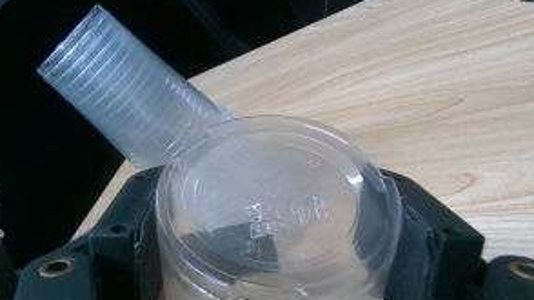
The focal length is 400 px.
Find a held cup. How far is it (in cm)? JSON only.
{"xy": [133, 99], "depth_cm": 20.9}
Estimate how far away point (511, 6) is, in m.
0.27
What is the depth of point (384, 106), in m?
0.29
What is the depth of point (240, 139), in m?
0.11
